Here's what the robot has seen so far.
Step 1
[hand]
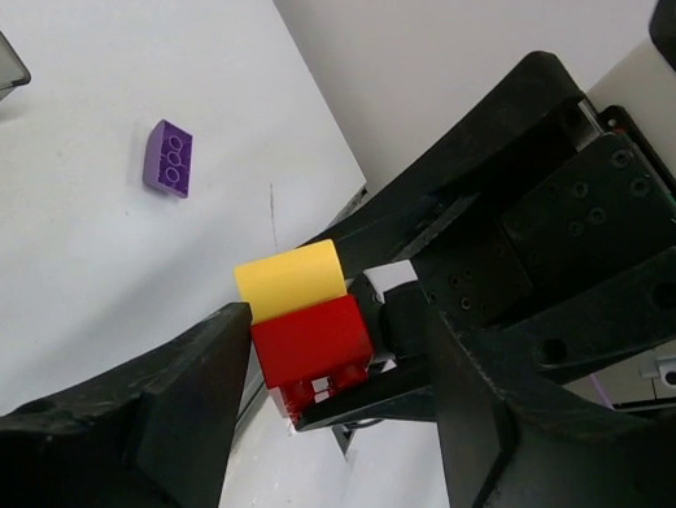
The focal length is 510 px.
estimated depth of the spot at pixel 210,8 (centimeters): 57
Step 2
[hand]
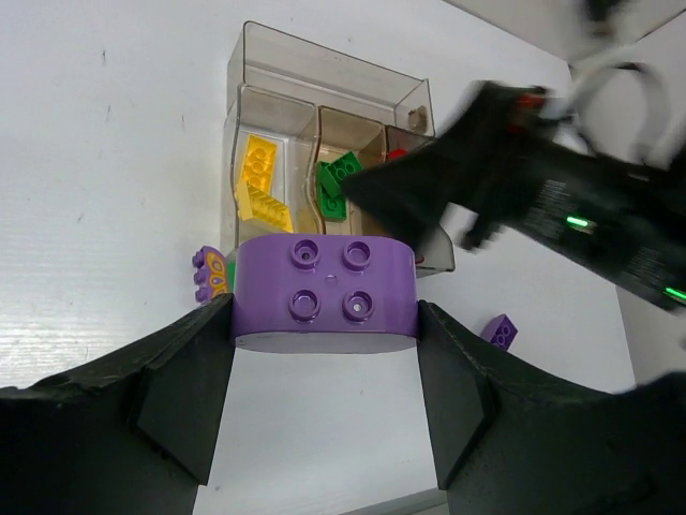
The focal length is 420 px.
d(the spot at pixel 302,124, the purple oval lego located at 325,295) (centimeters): 35
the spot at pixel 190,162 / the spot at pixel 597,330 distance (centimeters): 66
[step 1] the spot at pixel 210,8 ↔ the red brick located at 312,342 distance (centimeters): 54
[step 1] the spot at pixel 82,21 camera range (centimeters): 42
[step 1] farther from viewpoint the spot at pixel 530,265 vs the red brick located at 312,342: spot at pixel 530,265
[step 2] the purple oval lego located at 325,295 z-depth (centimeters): 13
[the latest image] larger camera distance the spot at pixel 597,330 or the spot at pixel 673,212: spot at pixel 597,330
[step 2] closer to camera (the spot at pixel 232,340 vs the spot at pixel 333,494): spot at pixel 232,340
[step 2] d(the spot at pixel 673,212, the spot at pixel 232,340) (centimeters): 22
